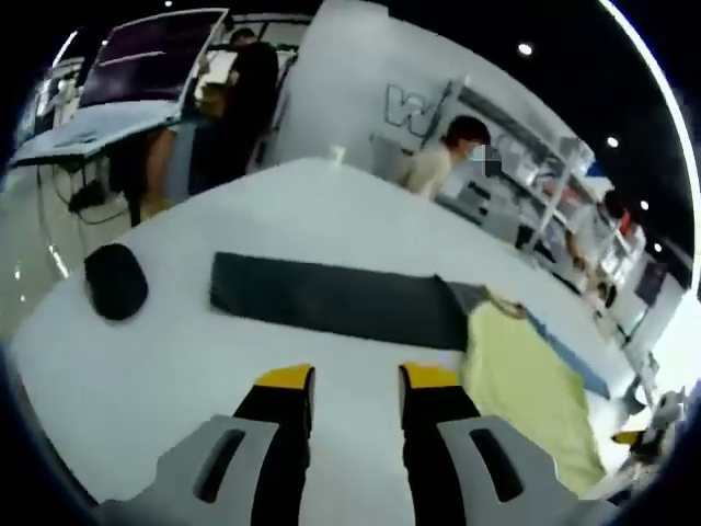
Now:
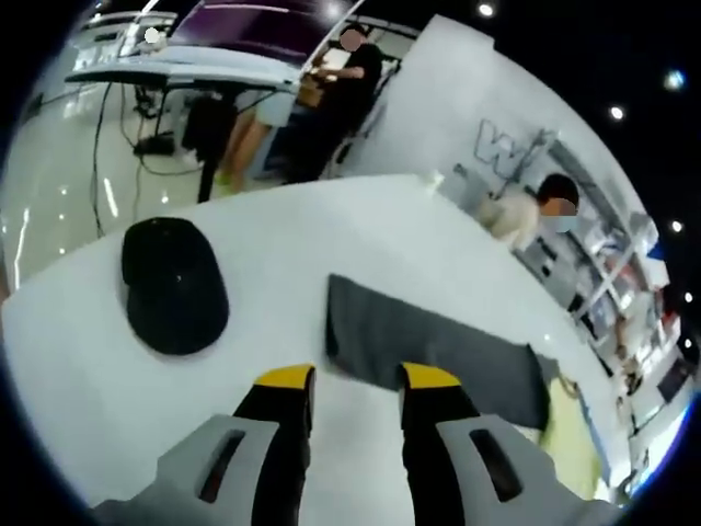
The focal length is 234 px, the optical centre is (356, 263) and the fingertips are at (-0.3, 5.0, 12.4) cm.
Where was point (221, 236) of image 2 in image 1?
[144, 250]
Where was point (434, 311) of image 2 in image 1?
[317, 263]
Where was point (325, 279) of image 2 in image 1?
[213, 257]
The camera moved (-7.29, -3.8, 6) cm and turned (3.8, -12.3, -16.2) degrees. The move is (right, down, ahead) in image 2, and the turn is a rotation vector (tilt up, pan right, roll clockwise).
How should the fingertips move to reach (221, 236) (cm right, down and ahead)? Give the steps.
Same point in image 1: (144, 250)
Lens distortion: too large to triangulate
Estimated depth ≈ 17.1 cm
Right of the camera ≈ -11.2 cm
Down from the camera ≈ -2.3 cm
Offset = (right, down, depth) - fingertips = (-11.2, -2.3, 17.1) - (-0.3, 5.0, 12.4) = (-10.9, -7.3, 4.7) cm
Would closing now pinch that exact spot? no
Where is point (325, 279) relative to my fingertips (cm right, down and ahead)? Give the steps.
Same point in image 1: (213, 257)
Lens distortion: too large to triangulate
Estimated depth ≈ 19.7 cm
Right of the camera = (x - centre x) · depth / focal length = (325 - 356) · 19.7 / 234 = -2.6 cm
Down from the camera = (y - centre y) · depth / focal length = (279 - 263) · 19.7 / 234 = 1.3 cm
Offset = (right, down, depth) - fingertips = (-2.6, 1.3, 19.7) - (-0.3, 5.0, 12.4) = (-2.3, -3.7, 7.3) cm
Would closing now pinch that exact spot? no
